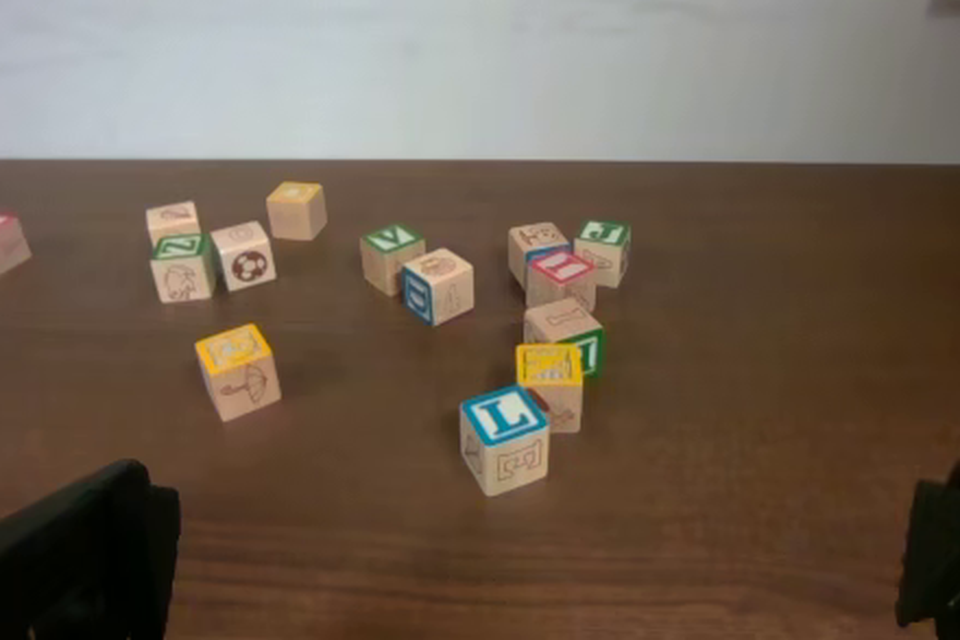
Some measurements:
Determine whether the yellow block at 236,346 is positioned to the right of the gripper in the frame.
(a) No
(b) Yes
a
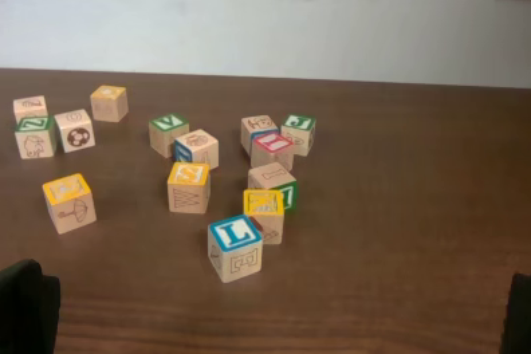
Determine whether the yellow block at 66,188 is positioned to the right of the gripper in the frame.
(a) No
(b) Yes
a
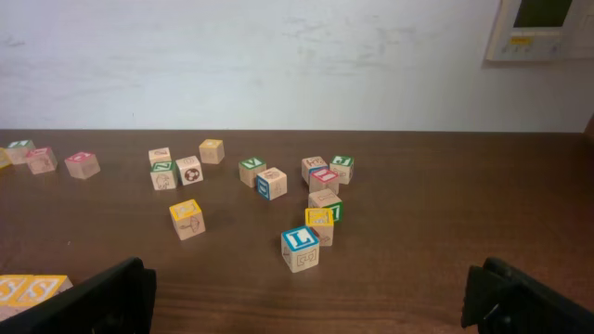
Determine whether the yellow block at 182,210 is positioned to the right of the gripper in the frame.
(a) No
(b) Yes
a
